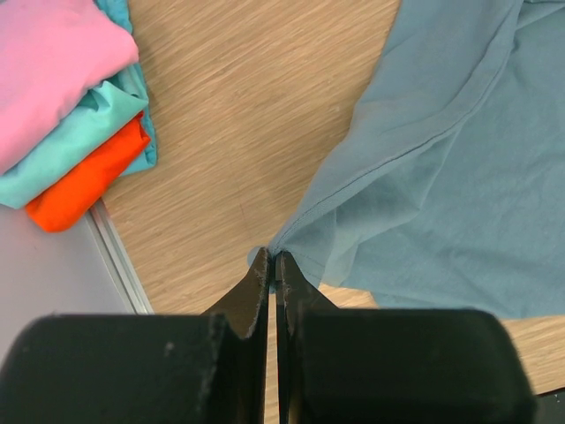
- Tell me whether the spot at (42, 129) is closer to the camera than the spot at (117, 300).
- Yep
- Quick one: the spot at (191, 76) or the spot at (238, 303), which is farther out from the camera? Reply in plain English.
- Farther: the spot at (191, 76)
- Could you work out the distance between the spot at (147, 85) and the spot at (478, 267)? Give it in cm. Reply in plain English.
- Around 45.4cm, point to point.
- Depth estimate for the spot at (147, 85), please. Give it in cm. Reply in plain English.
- 44.7cm, roughly.
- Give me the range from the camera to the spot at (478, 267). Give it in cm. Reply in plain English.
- Maybe 37.5cm.
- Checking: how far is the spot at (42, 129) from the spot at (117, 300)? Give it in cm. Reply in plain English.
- 27.6cm
